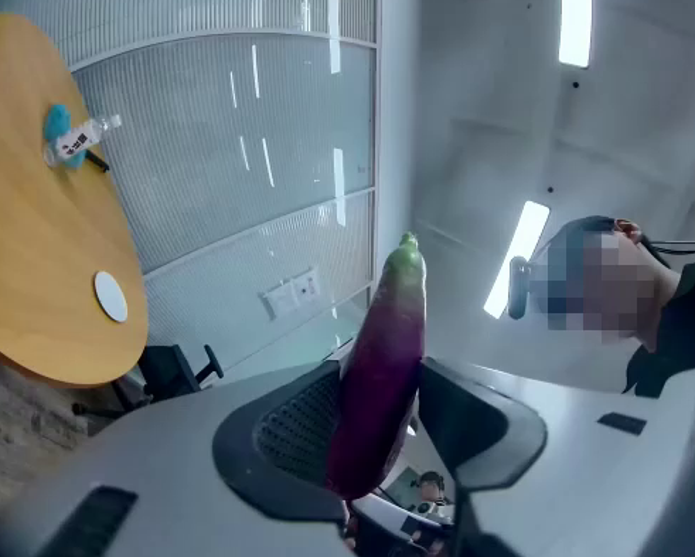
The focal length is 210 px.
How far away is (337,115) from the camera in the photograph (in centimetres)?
116.6

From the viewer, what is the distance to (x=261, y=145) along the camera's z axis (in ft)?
3.39

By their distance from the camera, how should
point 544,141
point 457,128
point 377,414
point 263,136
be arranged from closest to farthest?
point 377,414 < point 263,136 < point 544,141 < point 457,128

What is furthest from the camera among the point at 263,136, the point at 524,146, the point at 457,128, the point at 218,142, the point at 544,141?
the point at 457,128

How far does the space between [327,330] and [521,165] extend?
2651 millimetres

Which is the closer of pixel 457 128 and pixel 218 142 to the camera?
pixel 218 142

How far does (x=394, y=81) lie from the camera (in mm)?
1193

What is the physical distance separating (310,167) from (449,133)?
1.68 m

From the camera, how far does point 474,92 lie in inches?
55.82

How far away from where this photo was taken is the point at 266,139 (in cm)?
103.2

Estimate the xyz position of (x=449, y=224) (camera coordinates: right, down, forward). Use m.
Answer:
(1.221, -0.638, 2.334)

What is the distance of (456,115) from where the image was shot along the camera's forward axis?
167.8 centimetres

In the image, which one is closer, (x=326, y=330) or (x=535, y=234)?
(x=535, y=234)

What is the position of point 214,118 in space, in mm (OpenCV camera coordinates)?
(-685, -758, 817)

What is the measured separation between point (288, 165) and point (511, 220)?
7.085ft

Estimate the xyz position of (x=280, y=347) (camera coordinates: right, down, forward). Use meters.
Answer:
(-0.644, 0.671, 2.038)

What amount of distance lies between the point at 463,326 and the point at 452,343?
0.44 meters

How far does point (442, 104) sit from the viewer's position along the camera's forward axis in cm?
156.4

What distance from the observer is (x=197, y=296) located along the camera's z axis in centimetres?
128.0

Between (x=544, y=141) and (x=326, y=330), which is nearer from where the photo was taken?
(x=544, y=141)

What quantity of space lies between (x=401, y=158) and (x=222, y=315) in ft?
6.31

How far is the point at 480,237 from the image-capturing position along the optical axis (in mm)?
2124

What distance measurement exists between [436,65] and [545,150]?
128.4 centimetres
